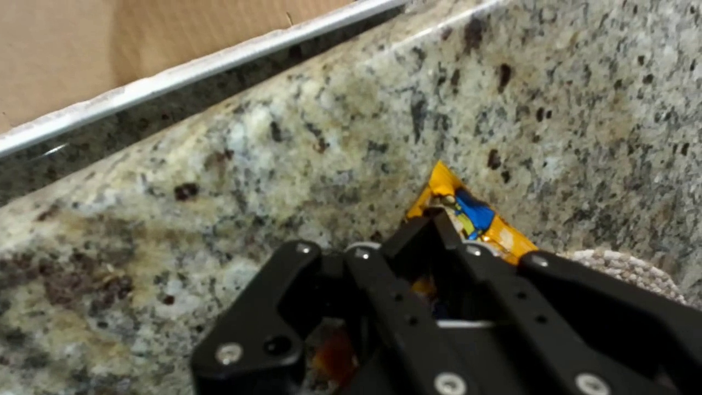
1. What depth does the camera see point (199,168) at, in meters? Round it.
0.13 meters
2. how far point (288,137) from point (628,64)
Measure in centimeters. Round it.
17 centimeters
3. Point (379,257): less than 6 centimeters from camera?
No
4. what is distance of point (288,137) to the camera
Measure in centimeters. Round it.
13 centimeters
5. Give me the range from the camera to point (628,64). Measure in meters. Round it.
0.19 meters
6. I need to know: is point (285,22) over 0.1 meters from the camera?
Yes
